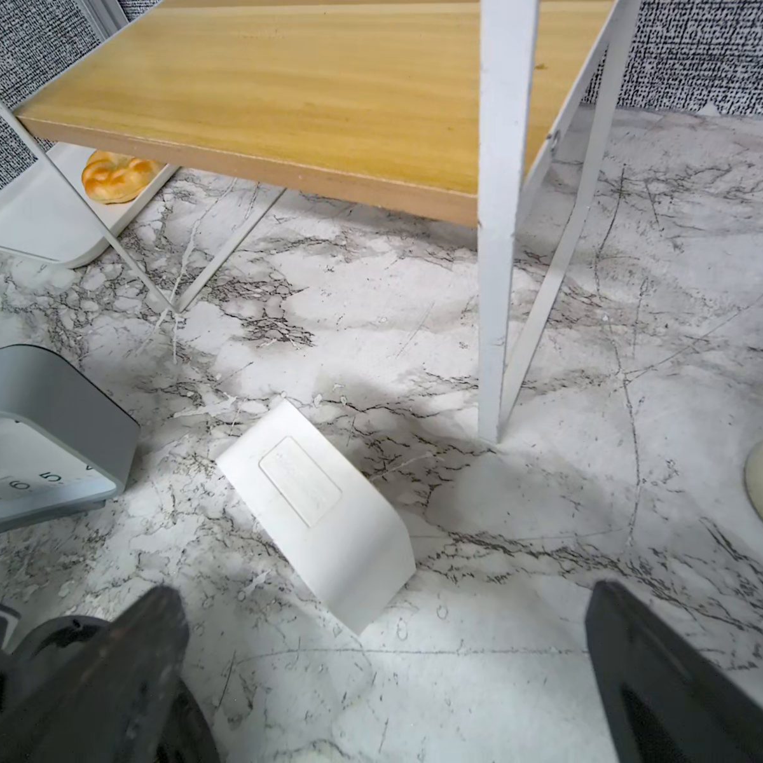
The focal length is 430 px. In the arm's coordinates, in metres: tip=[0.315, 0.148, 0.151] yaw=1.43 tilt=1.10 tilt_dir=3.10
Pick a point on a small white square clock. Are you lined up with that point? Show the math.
Small white square clock: at (319, 517)
Where the gripper would land, going straight down: (439, 662)
Offset right in the picture ≈ -0.037 m
Offset up in the picture ≈ 0.039 m
Picture right, in the arm's axes = (cos(yaw), sin(yaw)) = (cos(1.43), sin(1.43)) = (0.140, 0.990)
Picture up, in the arm's axes = (-sin(yaw), cos(yaw)) = (-0.990, 0.140)
Move = offset right · picture right + offset up · picture up = -0.037 · (0.140, 0.990) + 0.039 · (-0.990, 0.140) = (-0.044, -0.031) m
New position = tip + move = (0.315, 0.148) + (-0.044, -0.031) = (0.271, 0.117) m
Length of the move = √((-0.044)² + (-0.031)²) = 0.054 m
Lined up (within 0.02 m)? 0.054 ≥ 0.02, so no
